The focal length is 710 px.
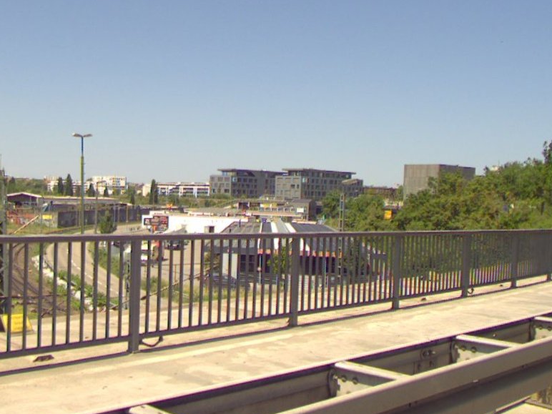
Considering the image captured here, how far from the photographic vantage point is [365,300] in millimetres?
10181

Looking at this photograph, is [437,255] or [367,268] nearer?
[367,268]

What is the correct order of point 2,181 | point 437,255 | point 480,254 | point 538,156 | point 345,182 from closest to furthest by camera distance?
point 437,255 < point 480,254 < point 345,182 < point 2,181 < point 538,156

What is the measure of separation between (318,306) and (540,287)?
5968 mm

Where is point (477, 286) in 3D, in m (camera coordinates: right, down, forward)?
(3.05, 1.21, 12.07)

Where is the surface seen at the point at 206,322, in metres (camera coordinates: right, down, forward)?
(-0.75, 1.19, 7.56)

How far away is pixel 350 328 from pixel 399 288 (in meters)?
4.22

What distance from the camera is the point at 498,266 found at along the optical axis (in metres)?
12.7

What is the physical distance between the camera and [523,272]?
1396cm

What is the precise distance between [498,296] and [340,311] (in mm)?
3713

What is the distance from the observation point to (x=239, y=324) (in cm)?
751

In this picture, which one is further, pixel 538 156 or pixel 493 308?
pixel 538 156

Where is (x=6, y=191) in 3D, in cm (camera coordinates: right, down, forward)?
(-2339, -137, 5895)

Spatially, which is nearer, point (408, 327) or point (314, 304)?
point (408, 327)

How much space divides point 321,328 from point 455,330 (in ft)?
5.15

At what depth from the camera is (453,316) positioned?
30.5ft

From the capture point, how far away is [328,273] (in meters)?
8.40

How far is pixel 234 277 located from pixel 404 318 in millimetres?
2733

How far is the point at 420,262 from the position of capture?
10321 mm

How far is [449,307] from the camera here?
10109 mm

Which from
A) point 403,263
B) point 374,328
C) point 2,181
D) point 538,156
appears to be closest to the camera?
point 374,328

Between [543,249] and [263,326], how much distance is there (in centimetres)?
892

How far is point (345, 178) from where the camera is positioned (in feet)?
105
